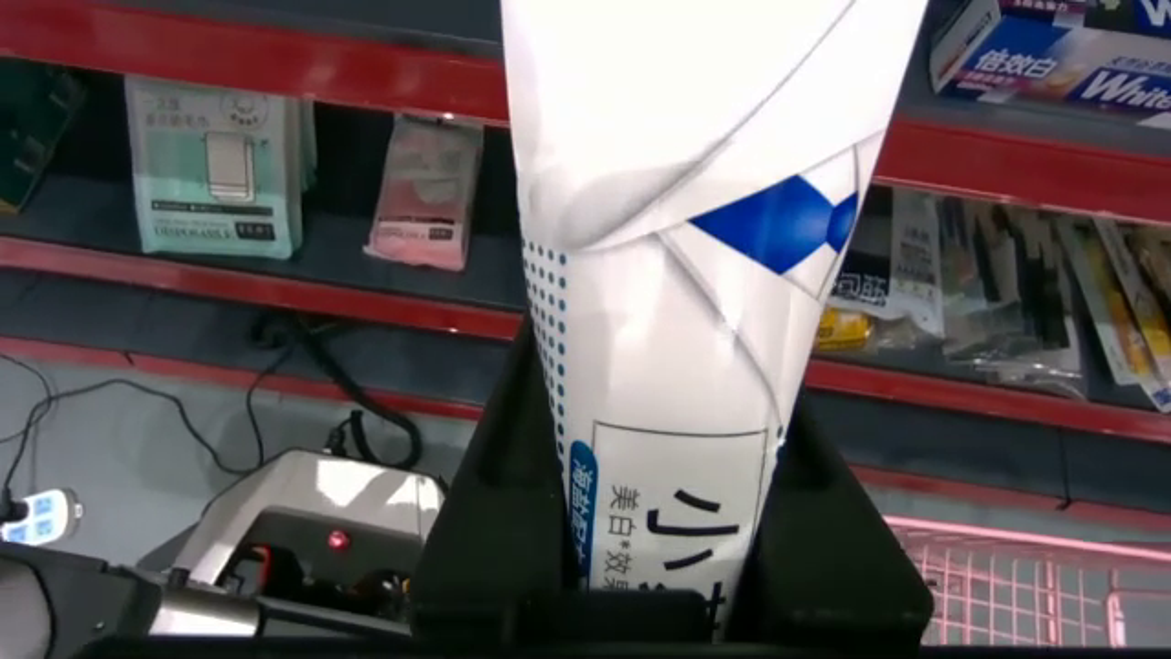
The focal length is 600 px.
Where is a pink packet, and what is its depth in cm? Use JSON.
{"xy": [425, 193], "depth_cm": 74.0}
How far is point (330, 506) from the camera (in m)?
0.93
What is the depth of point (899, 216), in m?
0.67
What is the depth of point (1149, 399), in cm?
72.1
